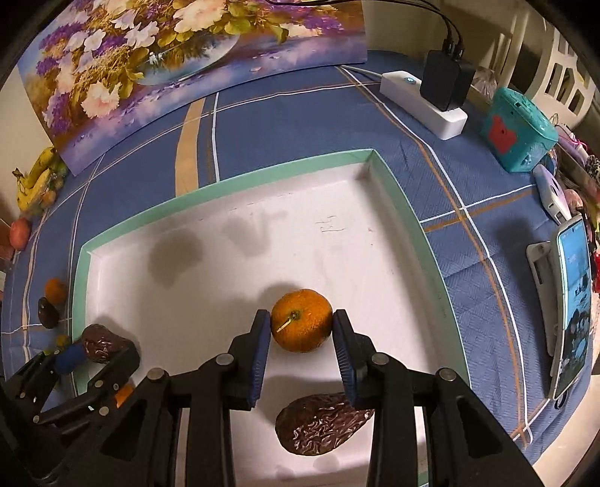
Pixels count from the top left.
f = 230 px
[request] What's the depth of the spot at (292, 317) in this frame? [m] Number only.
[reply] 0.113
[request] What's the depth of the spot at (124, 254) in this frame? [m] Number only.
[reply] 0.176
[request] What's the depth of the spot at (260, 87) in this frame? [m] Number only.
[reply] 0.257
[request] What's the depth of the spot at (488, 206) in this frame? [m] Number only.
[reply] 0.156
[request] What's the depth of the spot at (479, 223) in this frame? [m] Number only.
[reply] 0.152
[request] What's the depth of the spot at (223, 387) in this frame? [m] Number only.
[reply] 0.065
